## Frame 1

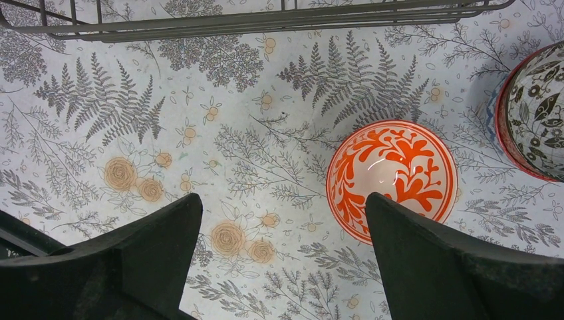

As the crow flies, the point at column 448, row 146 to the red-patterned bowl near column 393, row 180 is 7.2 cm.
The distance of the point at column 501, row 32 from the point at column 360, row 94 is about 15.3 cm.
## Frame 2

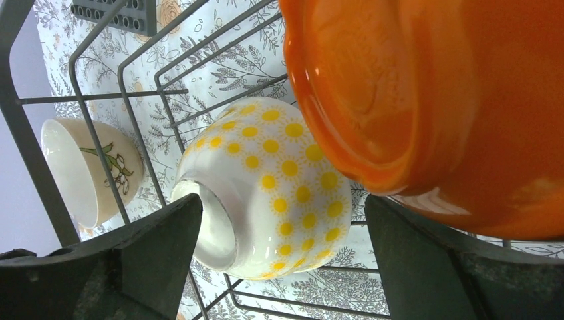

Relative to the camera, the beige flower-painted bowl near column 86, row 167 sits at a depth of 25.7 cm.
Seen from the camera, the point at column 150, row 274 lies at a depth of 9.3 cm.
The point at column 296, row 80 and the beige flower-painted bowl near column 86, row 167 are 25.5 cm apart.
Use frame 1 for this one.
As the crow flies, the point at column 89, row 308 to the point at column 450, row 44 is 35.2 cm.
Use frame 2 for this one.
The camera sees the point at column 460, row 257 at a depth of 7.0 cm.
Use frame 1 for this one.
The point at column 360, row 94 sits 30.6 cm from the camera.
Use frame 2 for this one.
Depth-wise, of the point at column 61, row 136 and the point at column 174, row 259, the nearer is the point at column 174, row 259.
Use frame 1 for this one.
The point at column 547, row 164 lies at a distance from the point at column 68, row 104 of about 50.3 cm.
